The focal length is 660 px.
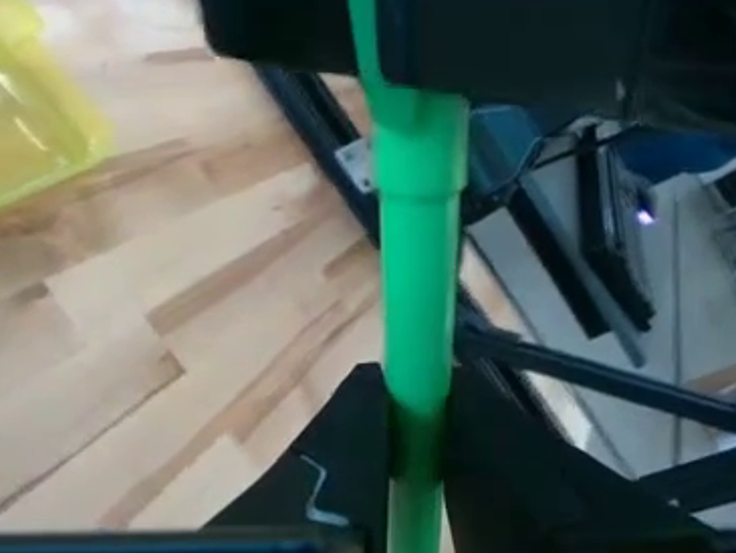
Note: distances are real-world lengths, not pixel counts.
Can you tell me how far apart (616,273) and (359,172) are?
43.8 centimetres

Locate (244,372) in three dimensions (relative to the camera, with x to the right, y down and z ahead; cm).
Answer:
(-8.2, 6.4, 43.3)

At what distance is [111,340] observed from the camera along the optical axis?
0.369 metres

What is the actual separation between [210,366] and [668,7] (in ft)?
1.222

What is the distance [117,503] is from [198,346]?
0.114 meters

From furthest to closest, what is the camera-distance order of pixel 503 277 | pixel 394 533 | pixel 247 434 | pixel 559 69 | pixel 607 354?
pixel 607 354
pixel 503 277
pixel 247 434
pixel 394 533
pixel 559 69

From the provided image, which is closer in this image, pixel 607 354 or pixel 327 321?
pixel 327 321

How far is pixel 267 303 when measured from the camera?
1.576 ft

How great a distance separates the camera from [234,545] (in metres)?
0.034

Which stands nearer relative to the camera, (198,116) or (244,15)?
(244,15)

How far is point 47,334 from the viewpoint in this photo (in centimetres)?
34.1

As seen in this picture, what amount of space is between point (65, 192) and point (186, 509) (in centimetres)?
20.2

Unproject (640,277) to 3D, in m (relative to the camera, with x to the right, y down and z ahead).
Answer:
(0.381, 0.001, 0.923)

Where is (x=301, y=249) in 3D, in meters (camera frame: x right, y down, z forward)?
(-0.056, -0.023, 0.543)

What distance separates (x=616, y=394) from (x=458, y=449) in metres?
0.556

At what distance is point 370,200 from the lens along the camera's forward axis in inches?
24.43

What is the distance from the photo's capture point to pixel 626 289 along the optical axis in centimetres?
89.2

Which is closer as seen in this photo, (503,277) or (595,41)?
(595,41)

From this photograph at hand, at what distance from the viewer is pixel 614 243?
898 millimetres

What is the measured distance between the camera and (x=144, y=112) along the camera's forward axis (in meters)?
0.479

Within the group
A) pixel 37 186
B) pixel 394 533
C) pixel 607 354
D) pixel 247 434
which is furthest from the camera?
pixel 607 354

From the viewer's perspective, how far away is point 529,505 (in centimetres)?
6.6

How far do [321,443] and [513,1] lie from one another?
0.051 metres
